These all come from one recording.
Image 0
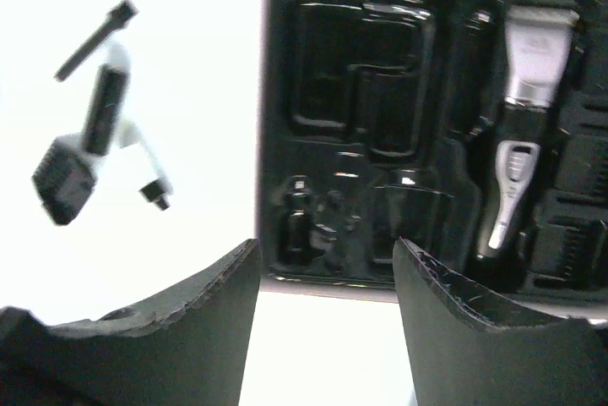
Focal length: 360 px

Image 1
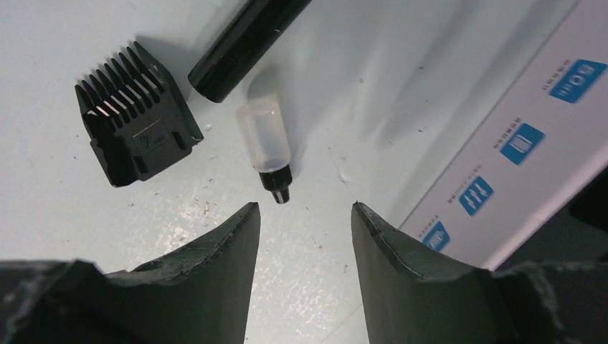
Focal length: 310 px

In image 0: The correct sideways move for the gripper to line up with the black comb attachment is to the right.
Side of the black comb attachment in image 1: left.
